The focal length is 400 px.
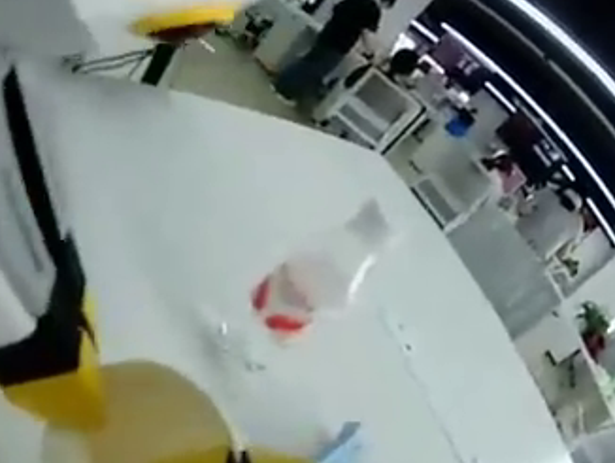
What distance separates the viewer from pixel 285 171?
64.5 cm

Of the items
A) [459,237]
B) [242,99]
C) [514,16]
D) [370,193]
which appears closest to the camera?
[370,193]

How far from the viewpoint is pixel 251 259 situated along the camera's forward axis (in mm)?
426

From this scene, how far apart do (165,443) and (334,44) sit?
3.667m

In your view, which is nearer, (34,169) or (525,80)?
(34,169)

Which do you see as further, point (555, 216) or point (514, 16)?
point (514, 16)

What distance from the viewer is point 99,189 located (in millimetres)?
341

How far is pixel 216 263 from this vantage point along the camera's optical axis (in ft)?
1.256

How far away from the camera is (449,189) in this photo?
8.578ft

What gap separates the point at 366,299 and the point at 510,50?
5.999 meters

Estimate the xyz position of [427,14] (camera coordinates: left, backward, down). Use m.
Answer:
(-2.087, -5.561, -3.535)

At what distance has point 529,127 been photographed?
2930mm

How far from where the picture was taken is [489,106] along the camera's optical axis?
487.9 centimetres

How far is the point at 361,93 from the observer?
2816 mm

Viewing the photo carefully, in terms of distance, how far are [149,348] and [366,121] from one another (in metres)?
2.867

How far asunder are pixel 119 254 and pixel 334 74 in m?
3.581

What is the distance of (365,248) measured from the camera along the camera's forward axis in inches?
9.77

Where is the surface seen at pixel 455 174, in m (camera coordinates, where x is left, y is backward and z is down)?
(-1.036, -2.598, -0.405)

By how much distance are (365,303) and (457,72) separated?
341.1 centimetres

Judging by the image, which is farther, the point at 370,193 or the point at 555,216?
the point at 555,216

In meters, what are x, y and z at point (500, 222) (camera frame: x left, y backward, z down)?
(-0.702, -1.306, -0.050)

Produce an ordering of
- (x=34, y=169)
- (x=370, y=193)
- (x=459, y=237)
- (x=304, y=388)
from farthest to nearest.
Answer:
(x=459, y=237)
(x=370, y=193)
(x=304, y=388)
(x=34, y=169)

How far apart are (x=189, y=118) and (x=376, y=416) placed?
0.479m
